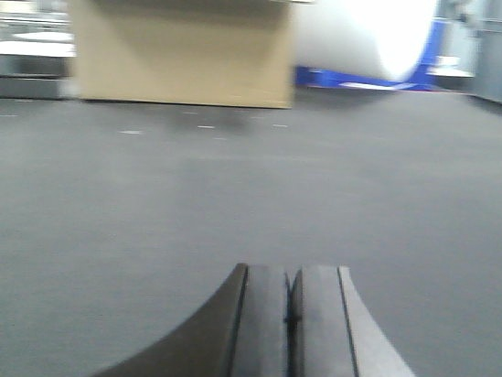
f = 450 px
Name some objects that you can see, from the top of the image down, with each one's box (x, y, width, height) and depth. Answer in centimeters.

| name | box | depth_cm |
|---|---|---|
| brown cardboard box | [69, 0, 225, 108] | 95.0 |
| large white cylinder | [294, 0, 145, 81] | 111.8 |

